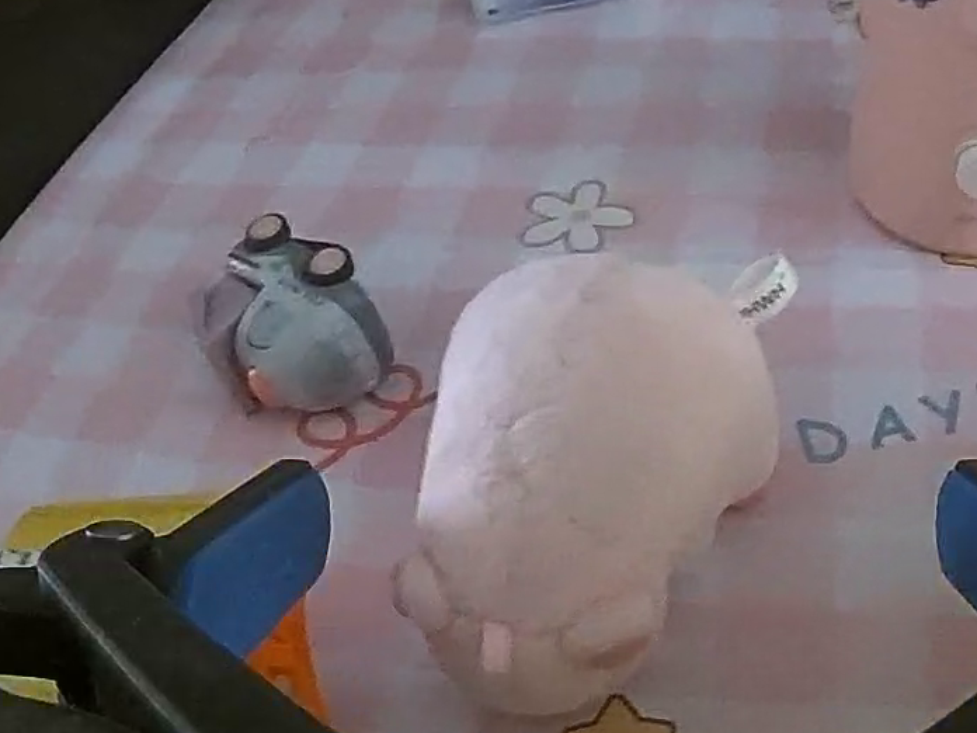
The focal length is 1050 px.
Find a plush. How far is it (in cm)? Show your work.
Pixel: (607, 396)
Edges: (543, 714), (640, 265)
Apparent size = √((640 − 543)² + (714 − 265)²) = 459 px
Actual size ≈ 10.3 cm
Depth = focal length × actual size / apparent size = 1050 × 10.3 / 459 = 23.6 cm
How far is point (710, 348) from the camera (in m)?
0.234
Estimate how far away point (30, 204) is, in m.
0.413
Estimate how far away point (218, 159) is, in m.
0.421
